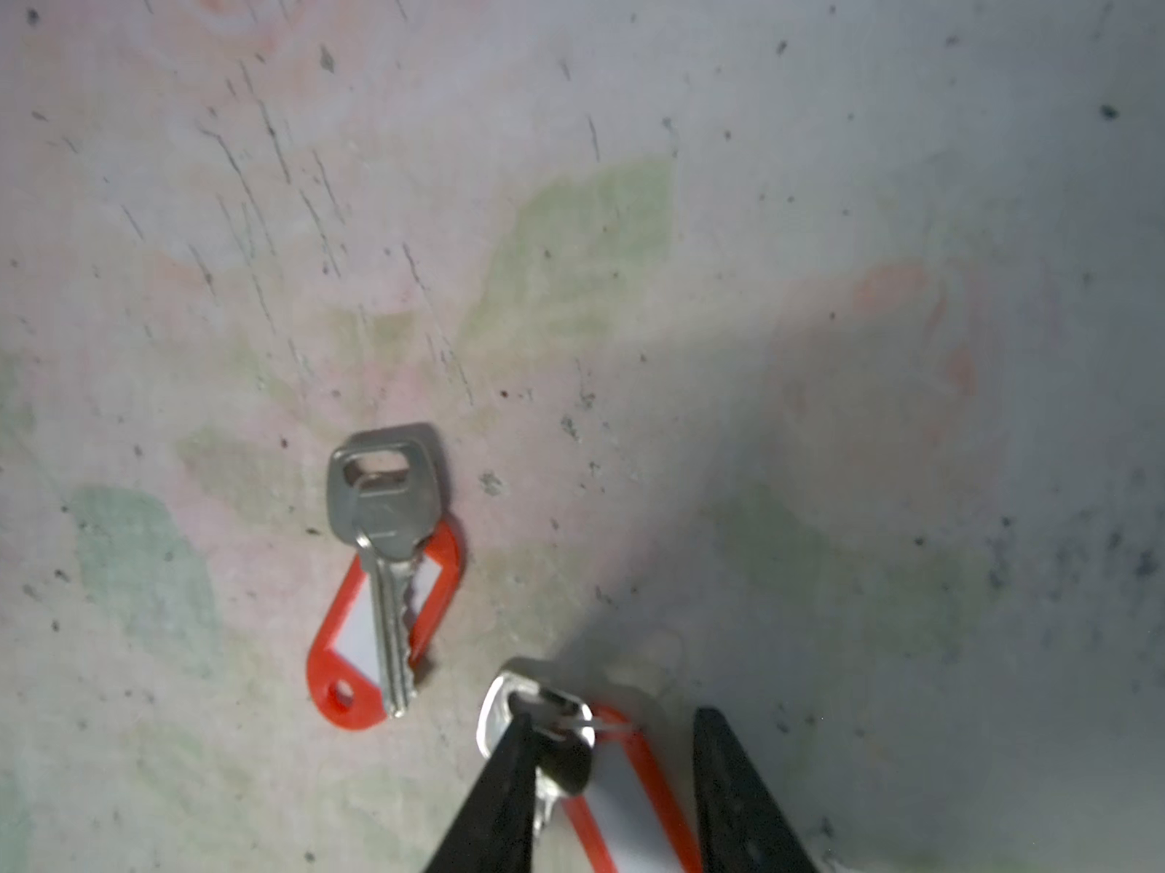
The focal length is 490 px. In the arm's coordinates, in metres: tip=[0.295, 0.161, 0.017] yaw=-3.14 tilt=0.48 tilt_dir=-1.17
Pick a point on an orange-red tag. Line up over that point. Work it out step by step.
Orange-red tag: at (628, 816)
Going straight down, the gripper lands at: (607, 726)
Gap right in the picture ≈ 0.004 m
Gap up in the picture ≈ -0.018 m
Picture right, in the arm's axes = (cos(yaw), sin(yaw)) = (cos(-3.14), sin(-3.14)) = (-1.000, -0.002)
Picture up, in the arm's axes = (-sin(yaw), cos(yaw)) = (0.002, -1.000)
Move = gap right · picture right + gap up · picture up = 0.004 · (-1.000, -0.002) + (-0.018) · (0.002, -1.000) = (-0.004, 0.018) m
Goal = tip + move = (0.295, 0.161) + (-0.004, 0.018) = (0.291, 0.179) m
Length of the move = √((-0.004)² + 0.018²) = 0.018 m
Lined up before moving (within 0.02 m)? 0.018 < 0.02, so yes
